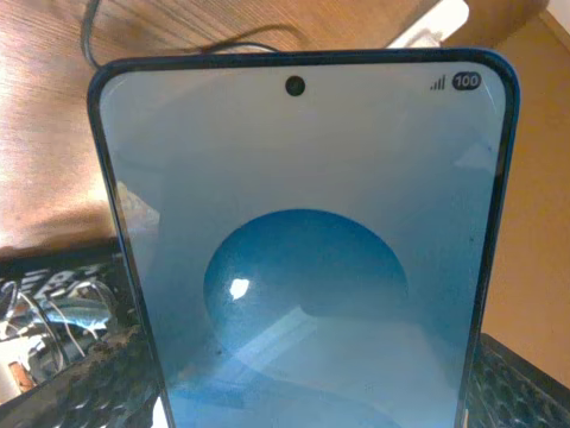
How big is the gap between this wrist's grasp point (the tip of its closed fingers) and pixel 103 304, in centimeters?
51.6

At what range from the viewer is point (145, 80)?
69 millimetres

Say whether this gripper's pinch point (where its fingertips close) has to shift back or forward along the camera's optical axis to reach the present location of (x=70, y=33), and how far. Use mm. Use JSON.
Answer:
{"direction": "forward", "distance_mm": 150}

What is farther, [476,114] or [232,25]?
[232,25]

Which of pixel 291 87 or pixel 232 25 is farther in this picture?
pixel 232 25

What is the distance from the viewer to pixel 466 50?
0.198ft

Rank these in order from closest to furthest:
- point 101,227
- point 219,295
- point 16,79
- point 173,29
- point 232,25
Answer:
point 219,295, point 16,79, point 173,29, point 232,25, point 101,227

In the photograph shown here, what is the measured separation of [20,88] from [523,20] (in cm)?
86.6

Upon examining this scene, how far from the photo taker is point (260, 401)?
0.093m

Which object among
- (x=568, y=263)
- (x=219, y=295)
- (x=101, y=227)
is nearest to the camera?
(x=219, y=295)

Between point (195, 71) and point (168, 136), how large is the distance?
0.013m

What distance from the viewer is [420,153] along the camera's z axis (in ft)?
0.221

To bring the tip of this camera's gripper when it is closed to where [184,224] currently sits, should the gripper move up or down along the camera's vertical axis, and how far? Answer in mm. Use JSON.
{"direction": "up", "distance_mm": 32}

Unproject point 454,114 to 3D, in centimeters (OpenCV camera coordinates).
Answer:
(2.9, -1.7, 6.4)

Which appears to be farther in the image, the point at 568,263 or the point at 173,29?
the point at 568,263

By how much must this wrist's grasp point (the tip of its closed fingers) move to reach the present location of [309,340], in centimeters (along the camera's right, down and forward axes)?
(-0.2, -0.6, -1.0)

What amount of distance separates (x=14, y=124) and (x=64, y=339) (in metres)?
0.360

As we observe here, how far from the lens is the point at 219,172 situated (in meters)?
0.074

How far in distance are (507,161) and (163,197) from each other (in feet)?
0.212

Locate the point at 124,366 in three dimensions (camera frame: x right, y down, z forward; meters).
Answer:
(-0.033, 0.032, 0.082)

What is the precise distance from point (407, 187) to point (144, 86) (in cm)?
5.0

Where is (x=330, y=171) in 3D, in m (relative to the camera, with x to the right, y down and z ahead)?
(0.009, -0.008, 0.071)

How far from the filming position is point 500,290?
0.798 m

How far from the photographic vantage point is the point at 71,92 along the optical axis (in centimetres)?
28.6

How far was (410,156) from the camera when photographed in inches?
2.66

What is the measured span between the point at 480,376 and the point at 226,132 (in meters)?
0.075

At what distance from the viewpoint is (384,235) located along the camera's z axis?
0.244ft
